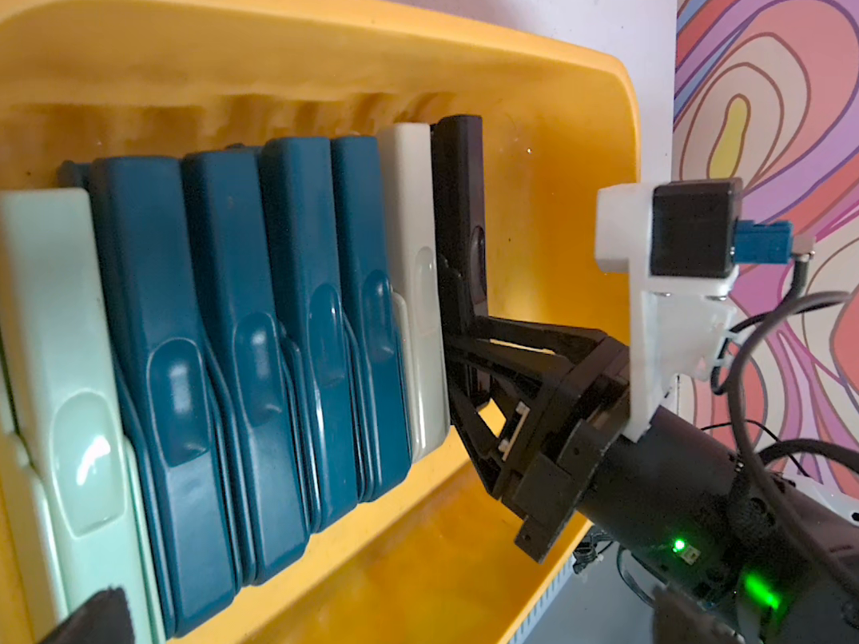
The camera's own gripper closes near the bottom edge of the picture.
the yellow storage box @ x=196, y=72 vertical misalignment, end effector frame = 0.08 m up
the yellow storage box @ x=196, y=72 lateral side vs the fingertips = left
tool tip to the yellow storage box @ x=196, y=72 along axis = 0.10 m
